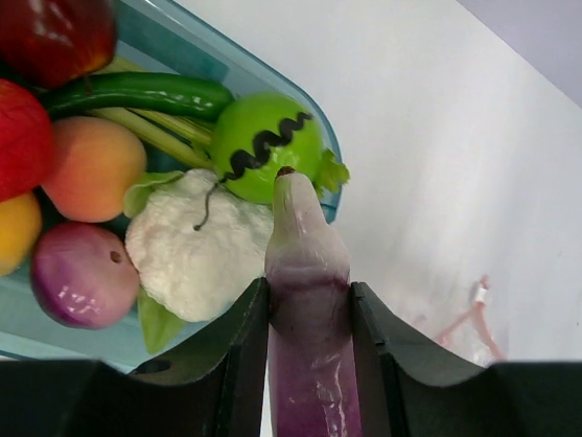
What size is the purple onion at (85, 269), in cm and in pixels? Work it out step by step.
True size ≈ 7.2 cm
Edge pixels: (78, 326), (91, 223)
Apparent size = √((91 − 78)² + (326 − 223)²) = 104 px
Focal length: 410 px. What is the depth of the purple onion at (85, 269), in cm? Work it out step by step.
Distance = focal length × true size ÷ apparent size = 410 × 7.2 ÷ 104 = 28.4 cm
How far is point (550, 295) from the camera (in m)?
0.58
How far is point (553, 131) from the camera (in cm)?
57.8
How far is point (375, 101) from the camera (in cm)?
44.9
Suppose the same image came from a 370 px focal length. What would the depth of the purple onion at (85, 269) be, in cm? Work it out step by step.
Distance = focal length × true size ÷ apparent size = 370 × 7.2 ÷ 104 = 25.6 cm
